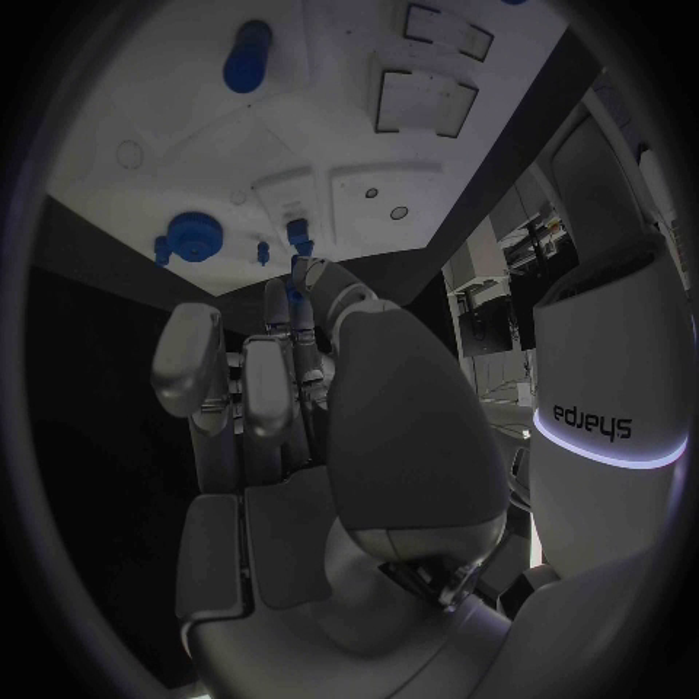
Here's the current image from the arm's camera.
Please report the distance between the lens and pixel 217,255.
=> 0.20 m
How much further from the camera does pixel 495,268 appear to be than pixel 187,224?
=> 1.06 m
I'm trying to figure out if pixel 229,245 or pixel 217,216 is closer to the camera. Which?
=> pixel 217,216
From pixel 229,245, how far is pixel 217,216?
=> 0.05 m
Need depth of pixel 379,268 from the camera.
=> 0.36 m
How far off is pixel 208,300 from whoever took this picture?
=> 0.30 m
